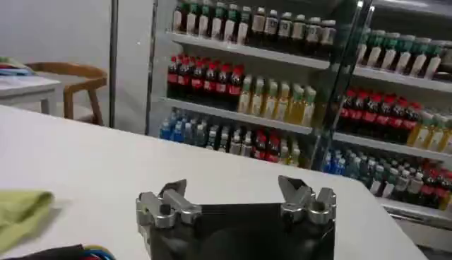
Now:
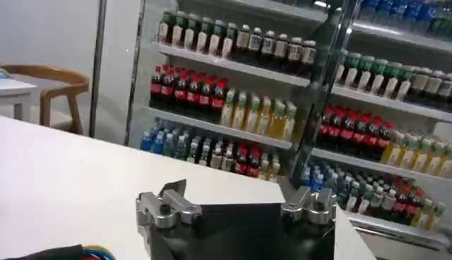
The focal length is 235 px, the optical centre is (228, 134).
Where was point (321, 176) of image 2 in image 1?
[343, 160]
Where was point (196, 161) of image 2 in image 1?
[215, 148]
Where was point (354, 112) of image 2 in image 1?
[377, 94]
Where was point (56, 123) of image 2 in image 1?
[79, 118]
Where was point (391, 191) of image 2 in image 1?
[418, 174]
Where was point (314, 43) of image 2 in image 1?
[334, 22]
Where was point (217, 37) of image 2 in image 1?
[232, 23]
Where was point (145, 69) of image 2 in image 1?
[161, 60]
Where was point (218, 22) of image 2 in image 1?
[233, 7]
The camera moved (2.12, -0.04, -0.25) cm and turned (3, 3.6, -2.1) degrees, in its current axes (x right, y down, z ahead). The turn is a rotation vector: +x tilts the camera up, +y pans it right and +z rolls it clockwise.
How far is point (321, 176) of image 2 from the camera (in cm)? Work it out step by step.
In image 1: (343, 160)
Lens distortion: small
Without the rotation = (343, 160) rotated by (-3, -3.6, 2.1) degrees = (325, 175)
Disparity in x = 325 - 321 = 4 px, too small to triangulate
Estimated depth ~ 138.9 cm
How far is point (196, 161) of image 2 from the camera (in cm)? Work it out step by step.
In image 1: (215, 148)
Lens distortion: small
Without the rotation = (215, 148) rotated by (-3, -3.6, 2.1) degrees = (199, 160)
Disparity in x = 199 - 196 = 3 px, too small to triangulate
Estimated depth ~ 143.9 cm
